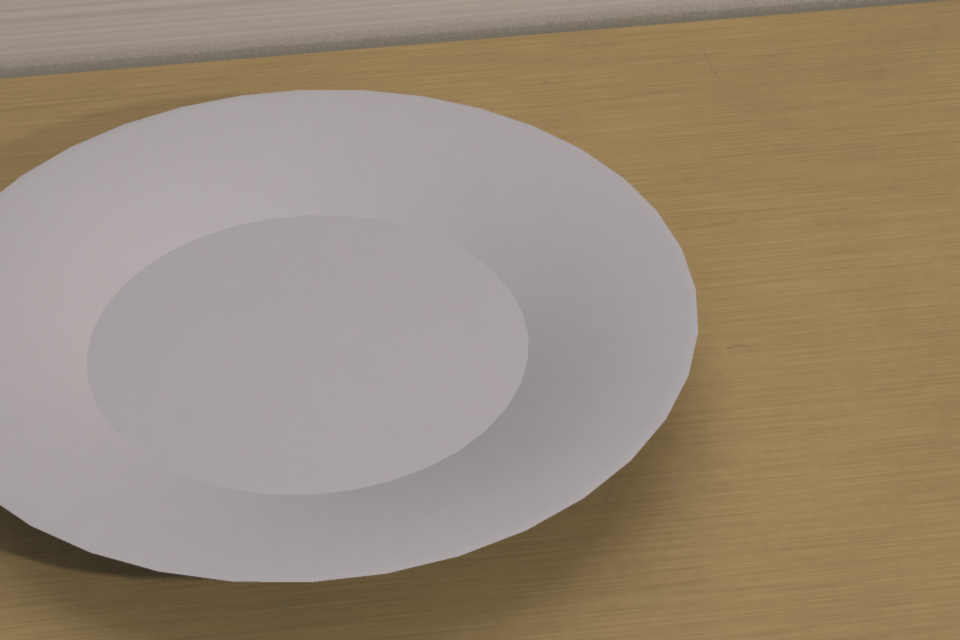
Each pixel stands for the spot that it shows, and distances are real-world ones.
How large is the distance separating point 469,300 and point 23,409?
0.119 metres

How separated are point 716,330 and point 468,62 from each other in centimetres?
14.2

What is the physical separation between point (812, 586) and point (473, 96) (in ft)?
0.711

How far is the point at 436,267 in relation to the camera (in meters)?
0.698

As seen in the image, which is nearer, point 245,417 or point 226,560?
point 226,560

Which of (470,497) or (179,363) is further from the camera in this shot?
(179,363)

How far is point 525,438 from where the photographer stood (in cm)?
63.6

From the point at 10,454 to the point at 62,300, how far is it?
6.6 cm

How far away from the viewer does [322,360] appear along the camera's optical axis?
66.9 centimetres

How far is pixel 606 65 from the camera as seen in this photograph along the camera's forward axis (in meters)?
0.780

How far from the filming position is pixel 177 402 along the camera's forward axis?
657mm

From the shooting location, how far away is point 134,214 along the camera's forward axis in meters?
0.709

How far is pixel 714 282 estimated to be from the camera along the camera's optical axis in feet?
2.290

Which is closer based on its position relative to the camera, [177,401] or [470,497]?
[470,497]

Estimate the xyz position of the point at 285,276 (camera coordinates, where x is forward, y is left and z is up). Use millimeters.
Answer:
(696, 51, 11)

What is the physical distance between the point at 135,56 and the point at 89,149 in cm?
22.7

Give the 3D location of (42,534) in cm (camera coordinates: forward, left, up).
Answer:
(62.6, 10.3, -5.1)

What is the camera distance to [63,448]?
0.634m

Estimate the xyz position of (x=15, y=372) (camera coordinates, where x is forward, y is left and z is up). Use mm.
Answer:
(656, 115, -13)

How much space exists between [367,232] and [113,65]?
263 millimetres

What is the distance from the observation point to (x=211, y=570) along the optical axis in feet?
1.944
